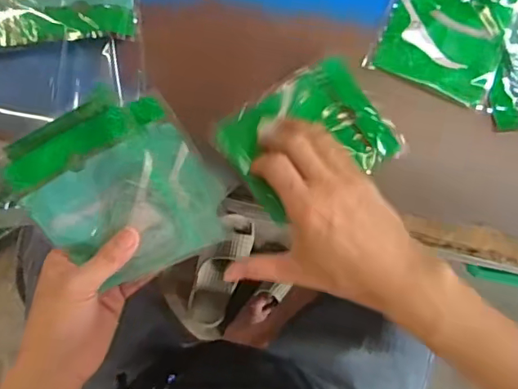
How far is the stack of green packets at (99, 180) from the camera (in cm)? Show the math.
Edges: (62, 116), (176, 265)
Real span ≈ 14.6 cm
Span in the image = √((176 − 62)² + (265 − 116)²) = 188 px
Focal length ≈ 510 px
Depth = focal length × real span ÷ span in the image = 510 × 14.6 ÷ 188 = 39.6 cm
